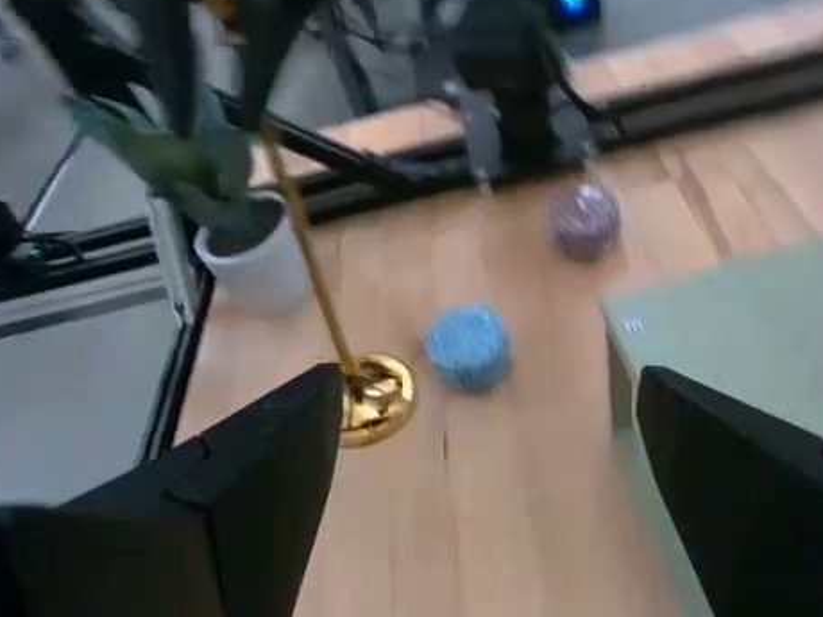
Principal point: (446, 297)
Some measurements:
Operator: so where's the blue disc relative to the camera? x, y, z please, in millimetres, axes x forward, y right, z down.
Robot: (428, 18, 34)
